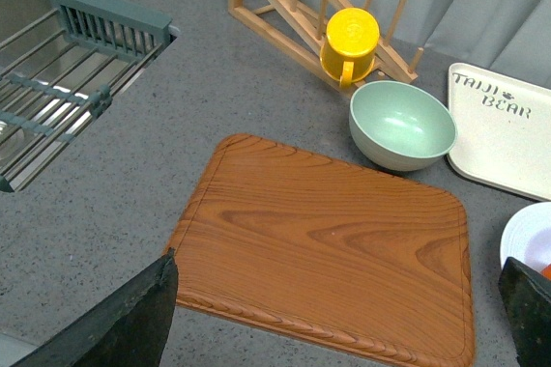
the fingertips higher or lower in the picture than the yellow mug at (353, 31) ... lower
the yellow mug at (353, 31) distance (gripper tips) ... 0.443 meters
